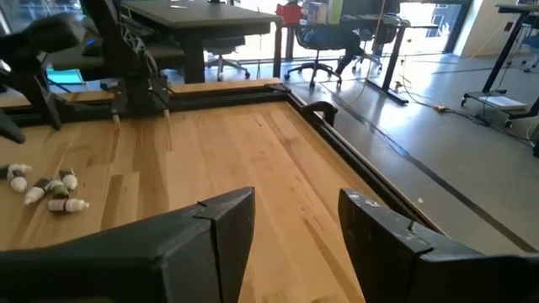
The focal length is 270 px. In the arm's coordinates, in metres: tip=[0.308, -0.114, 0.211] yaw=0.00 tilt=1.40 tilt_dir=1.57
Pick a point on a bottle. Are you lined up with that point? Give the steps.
Bottle: at (68, 205)
Going straight down, the gripper lands: below the image
Error right in the image ≈ -0.290 m
Error up in the image ≈ 0.197 m
Image right, in the arm's axes = (cos(yaw), sin(yaw)) = (cos(0.00), sin(0.00)) = (1.000, 0.000)
Image up, in the arm's axes = (-sin(yaw), cos(yaw)) = (0.000, 1.000)
Move = error right × image right + error up × image up = -0.290 × (1.000, 0.000) + 0.197 × (0.000, 1.000) = (-0.290, 0.197) m
New position = tip + move = (0.308, -0.114) + (-0.290, 0.197) = (0.018, 0.083) m
Length of the move = √((-0.290)² + 0.197²) = 0.351 m
Lined up (within 0.02 m)? 0.351 ≥ 0.02, so no
